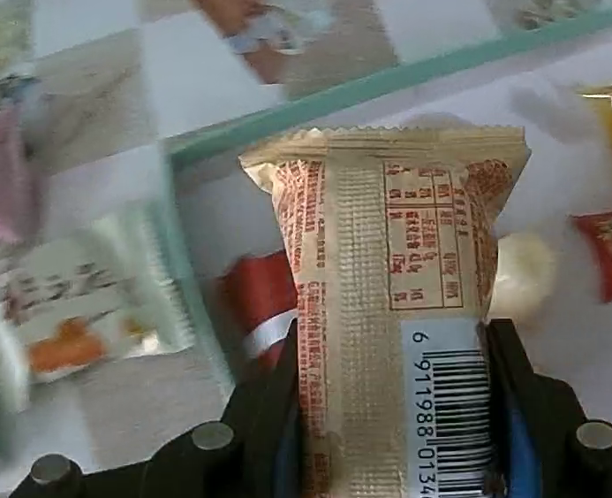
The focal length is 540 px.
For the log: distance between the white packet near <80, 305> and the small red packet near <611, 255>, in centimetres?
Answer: About 21.8cm, straight-line.
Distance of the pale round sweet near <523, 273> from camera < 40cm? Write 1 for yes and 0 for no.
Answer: 1
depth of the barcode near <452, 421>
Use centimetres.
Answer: Roughly 9.1cm.
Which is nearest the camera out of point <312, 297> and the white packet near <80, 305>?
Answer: point <312, 297>
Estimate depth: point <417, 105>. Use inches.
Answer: The camera is 9.6in from point <417, 105>.
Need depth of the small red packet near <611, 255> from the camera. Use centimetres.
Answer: About 20.5cm.
